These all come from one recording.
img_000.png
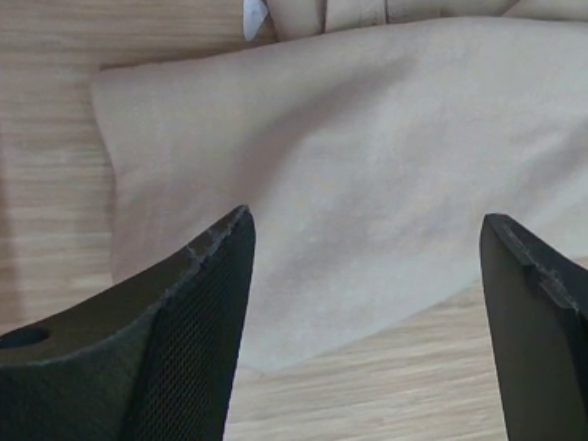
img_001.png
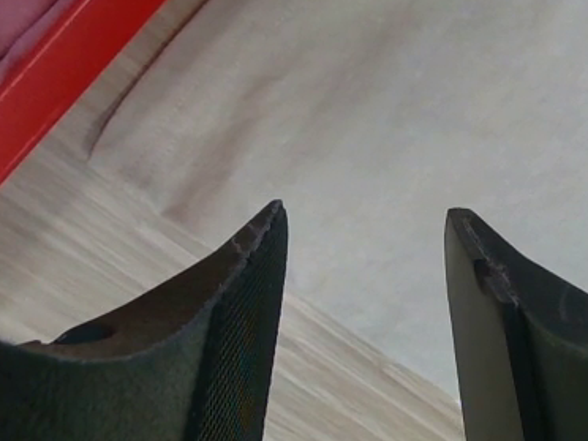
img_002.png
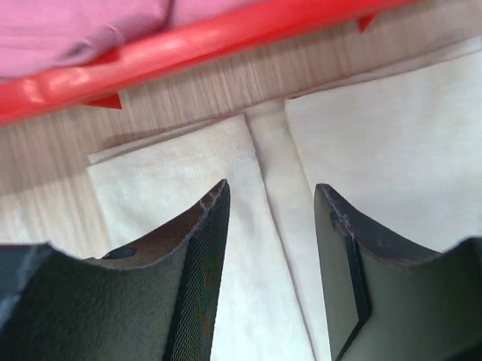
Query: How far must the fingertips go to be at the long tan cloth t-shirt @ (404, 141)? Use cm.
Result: 9.6
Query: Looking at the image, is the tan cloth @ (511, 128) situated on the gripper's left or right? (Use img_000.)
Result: right
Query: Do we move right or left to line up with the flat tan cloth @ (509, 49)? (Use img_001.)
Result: right
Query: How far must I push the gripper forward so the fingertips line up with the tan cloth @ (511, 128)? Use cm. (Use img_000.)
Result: 9.5
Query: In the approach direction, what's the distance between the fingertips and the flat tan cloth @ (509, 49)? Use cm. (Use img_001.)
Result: 10.3
